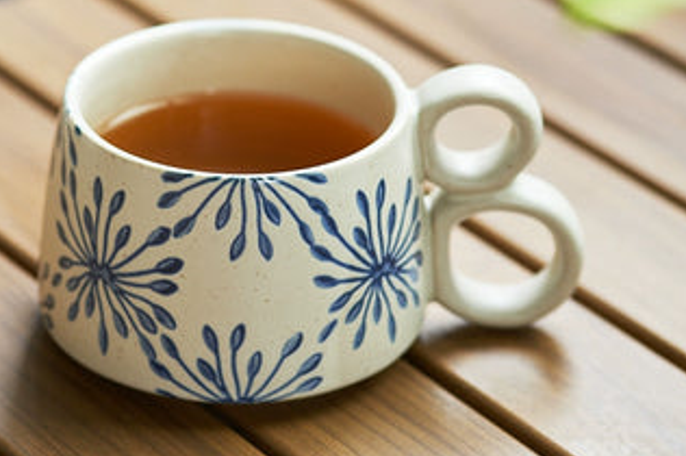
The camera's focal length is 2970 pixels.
<question>Estimate the physical length of the mug rim @ (242, 27) from the picture. Give it in m. Format: JSON</question>
<answer>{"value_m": 0.082}</answer>
<question>What's your best estimate of how long the mug handle @ (493, 194) is in m? Format: JSON</question>
<answer>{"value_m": 0.063}</answer>
<question>From this photo, how wide is the ceramic mug @ (278, 229) in m? Format: JSON</question>
<answer>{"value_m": 0.119}</answer>
